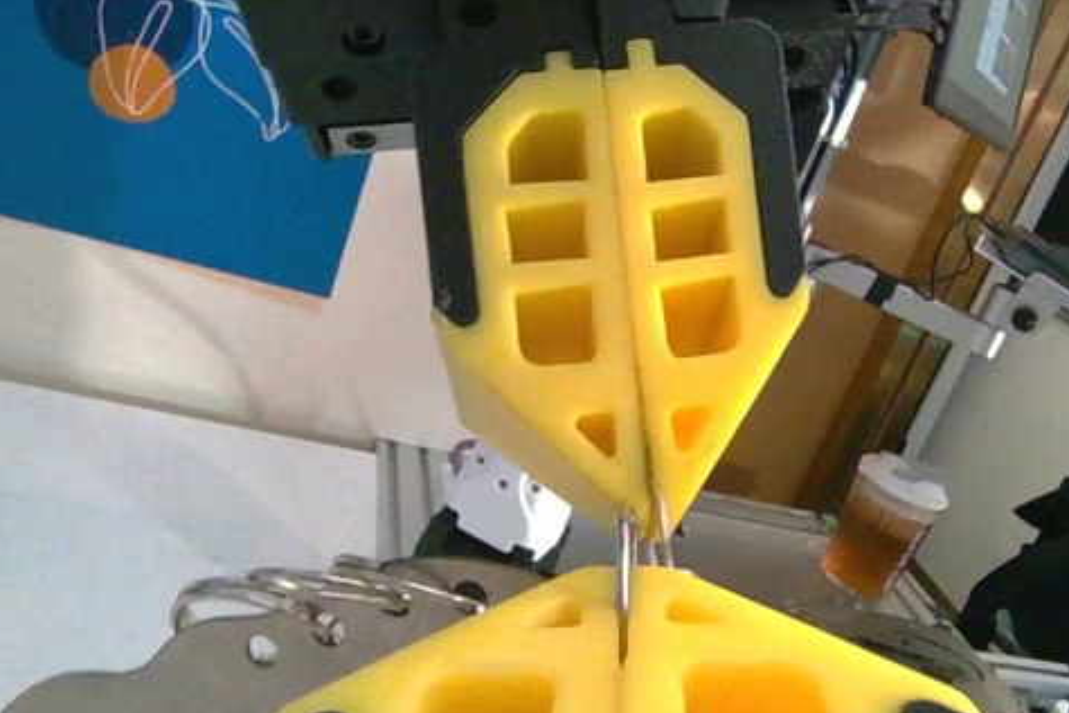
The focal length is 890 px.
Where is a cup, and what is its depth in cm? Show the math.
Location: (892, 509)
Endpoints: (838, 580), (917, 463)
Apparent size = sqrt((917 - 838)**2 + (580 - 463)**2) = 141 px
Physical size ~ 14.2 cm
Depth = focal length * physical size / apparent size = 890 * 14.2 / 141 = 89.6 cm
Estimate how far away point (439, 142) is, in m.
0.118
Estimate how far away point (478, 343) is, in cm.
11.5
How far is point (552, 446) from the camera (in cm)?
11.5
